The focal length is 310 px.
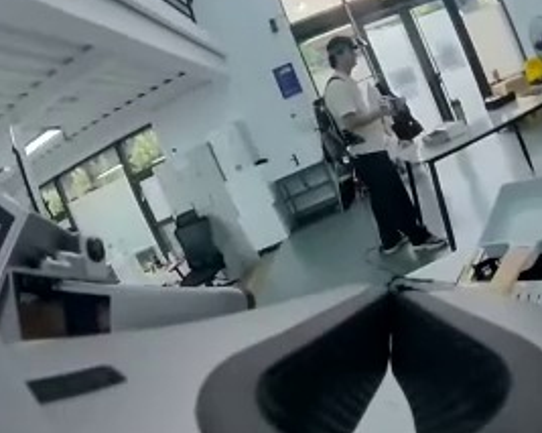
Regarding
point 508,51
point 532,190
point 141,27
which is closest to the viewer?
point 532,190

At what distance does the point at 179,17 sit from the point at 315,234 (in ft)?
9.391

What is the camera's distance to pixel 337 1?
3492mm

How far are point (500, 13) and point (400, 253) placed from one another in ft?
12.935

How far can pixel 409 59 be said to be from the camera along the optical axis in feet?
11.554

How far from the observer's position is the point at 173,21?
2777mm

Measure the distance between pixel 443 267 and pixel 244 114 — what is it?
3889mm

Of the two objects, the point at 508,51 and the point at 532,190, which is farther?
the point at 508,51

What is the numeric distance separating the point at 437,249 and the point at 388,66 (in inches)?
112.30

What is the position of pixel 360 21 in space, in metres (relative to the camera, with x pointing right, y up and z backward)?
(1.073, 2.634, -3.507)

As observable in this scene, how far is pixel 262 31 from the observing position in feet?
12.292

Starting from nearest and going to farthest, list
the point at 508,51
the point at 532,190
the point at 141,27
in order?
the point at 532,190 < the point at 141,27 < the point at 508,51

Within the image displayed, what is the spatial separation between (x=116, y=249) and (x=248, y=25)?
396.0 cm

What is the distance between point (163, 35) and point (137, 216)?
9.967ft

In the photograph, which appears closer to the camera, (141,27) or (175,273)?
(141,27)

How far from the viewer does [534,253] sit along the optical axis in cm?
31.8

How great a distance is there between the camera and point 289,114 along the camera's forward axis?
4.019 m

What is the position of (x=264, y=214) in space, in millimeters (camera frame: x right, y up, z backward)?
(-82, 25, -4315)

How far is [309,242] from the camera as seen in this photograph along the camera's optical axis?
3.650m

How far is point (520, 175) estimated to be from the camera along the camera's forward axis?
6.516ft

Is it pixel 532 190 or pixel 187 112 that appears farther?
pixel 187 112

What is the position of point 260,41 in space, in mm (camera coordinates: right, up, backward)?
(-263, 2278, -3796)

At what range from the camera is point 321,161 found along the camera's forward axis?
4108 millimetres
